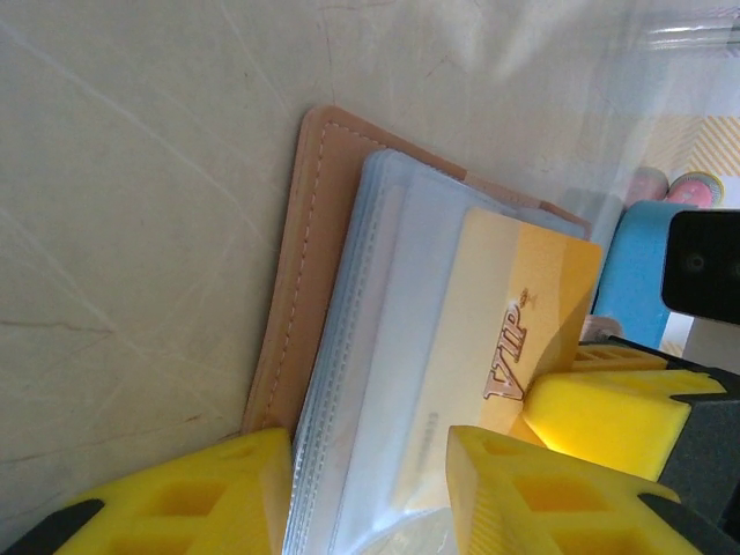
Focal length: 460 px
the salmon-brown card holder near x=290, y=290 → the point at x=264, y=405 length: 2.3 centimetres
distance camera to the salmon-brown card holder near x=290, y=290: 8.5 centimetres
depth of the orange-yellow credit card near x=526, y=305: 13.5 centimetres
